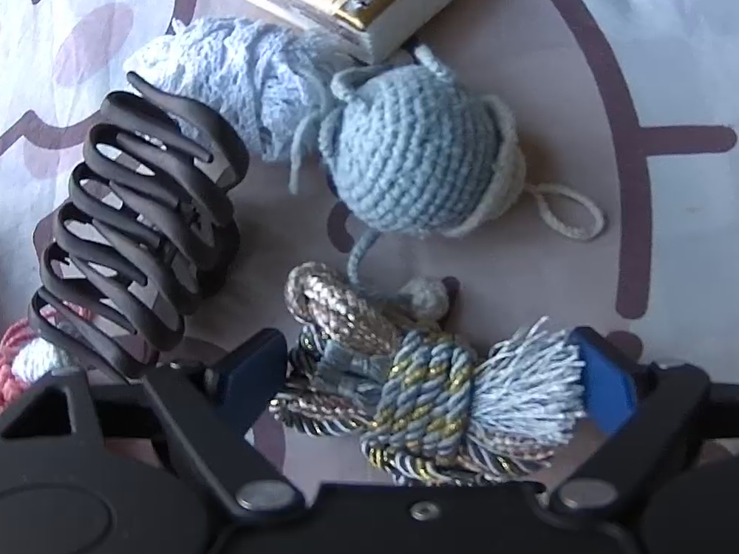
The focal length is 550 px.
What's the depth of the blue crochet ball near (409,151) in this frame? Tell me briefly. The camera sees the blue crochet ball near (409,151) at a depth of 14.1 cm.
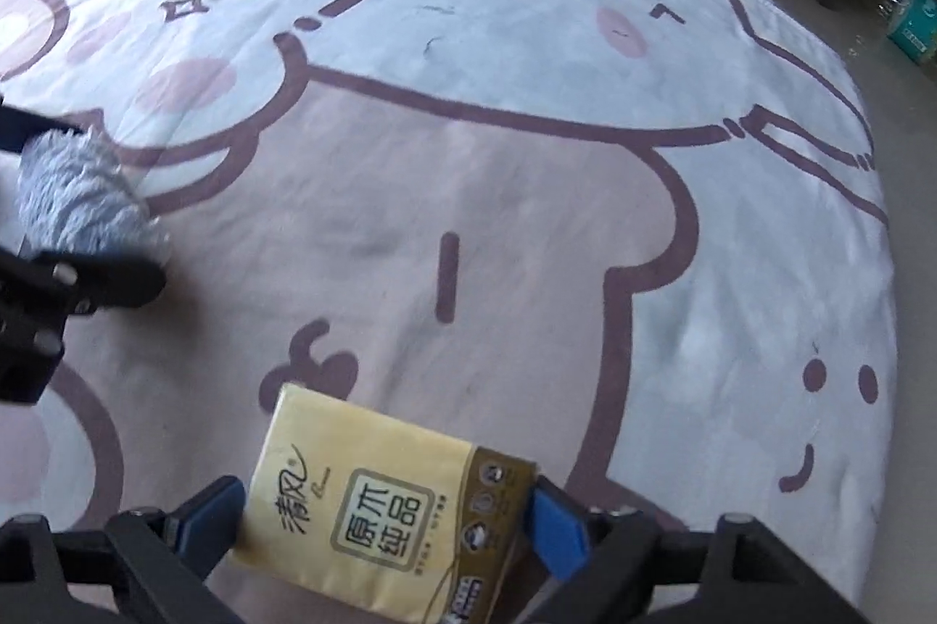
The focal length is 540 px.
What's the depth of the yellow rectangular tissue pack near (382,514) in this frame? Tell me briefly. The camera sees the yellow rectangular tissue pack near (382,514) at a depth of 12.2 cm.
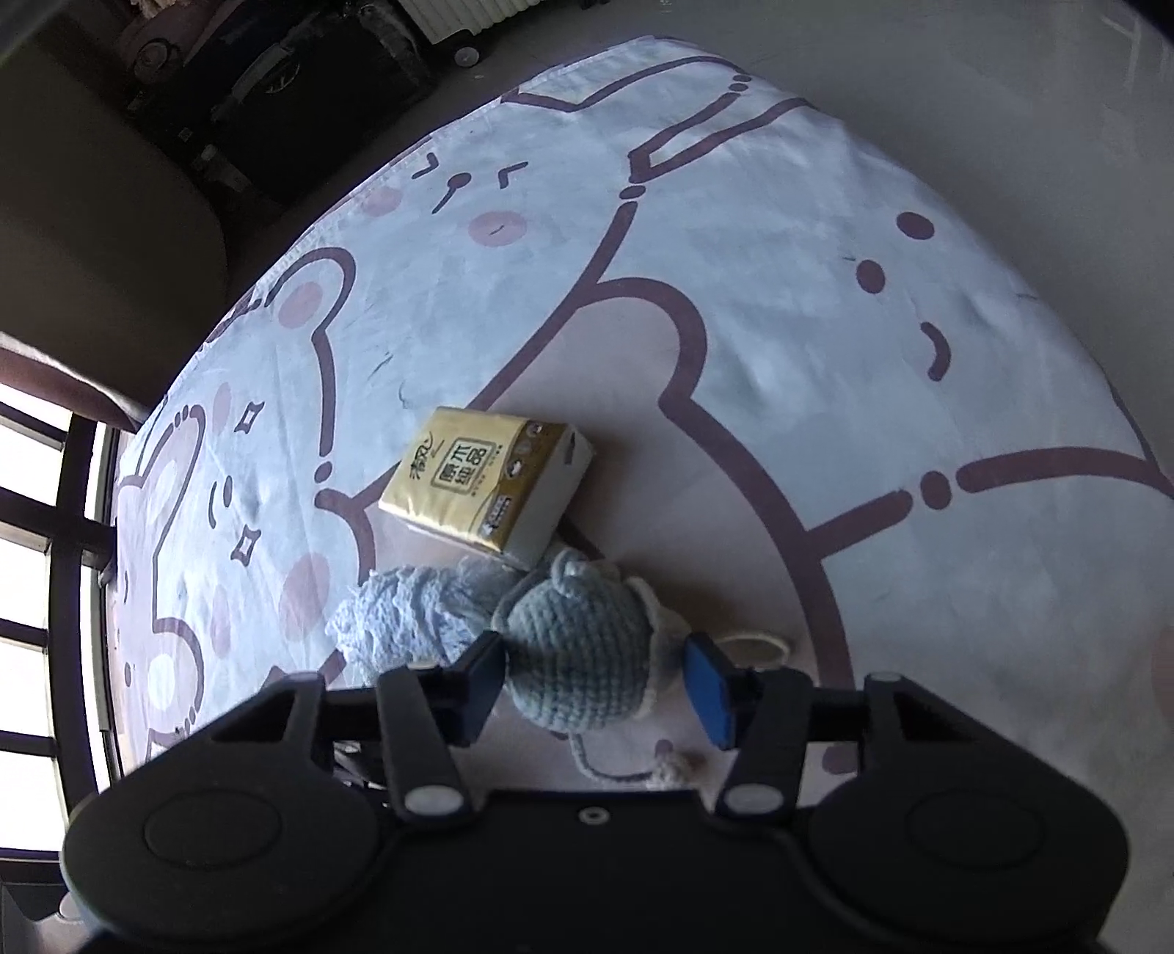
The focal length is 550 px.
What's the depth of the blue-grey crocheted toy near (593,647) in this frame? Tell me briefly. The camera sees the blue-grey crocheted toy near (593,647) at a depth of 13.1 cm.
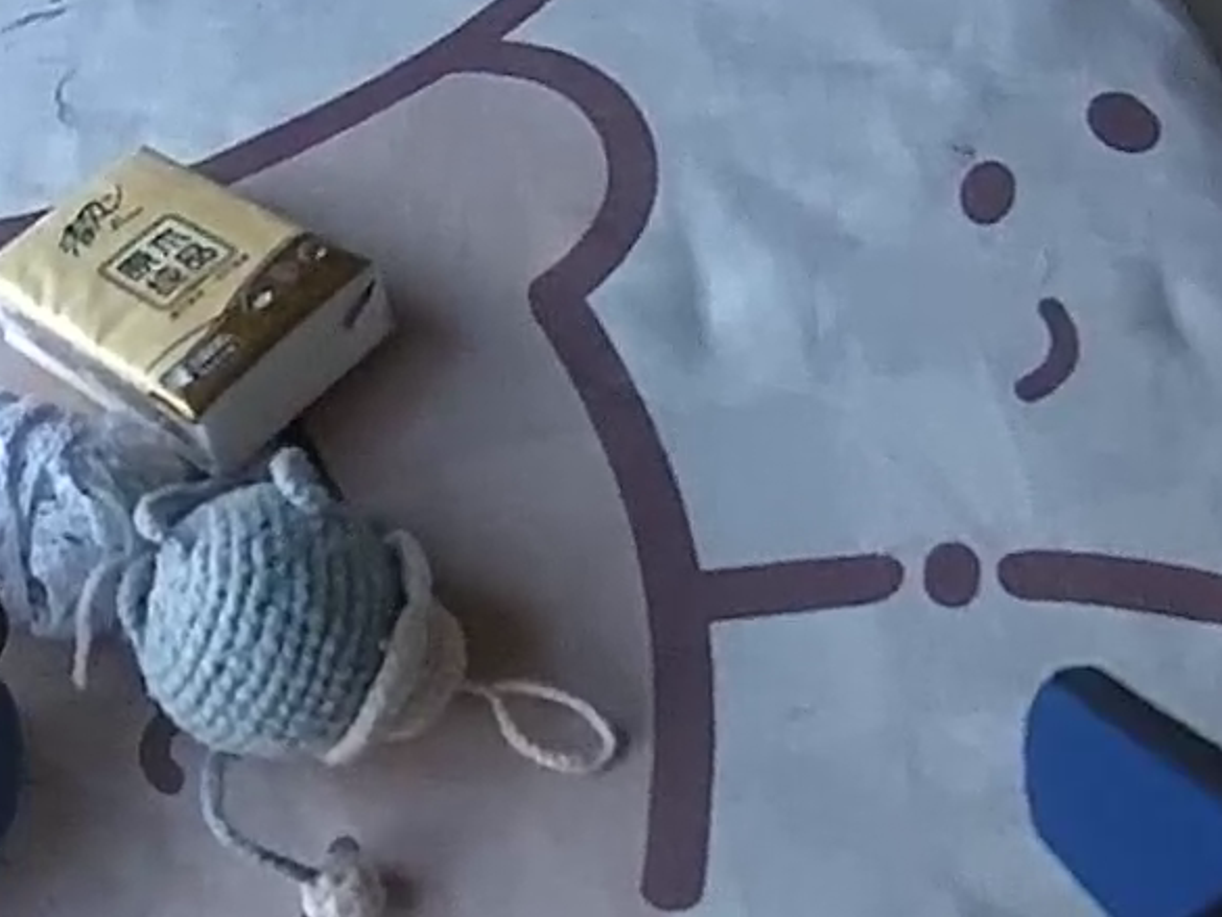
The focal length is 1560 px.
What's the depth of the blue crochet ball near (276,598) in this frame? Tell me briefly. The camera sees the blue crochet ball near (276,598) at a depth of 25.6 cm.
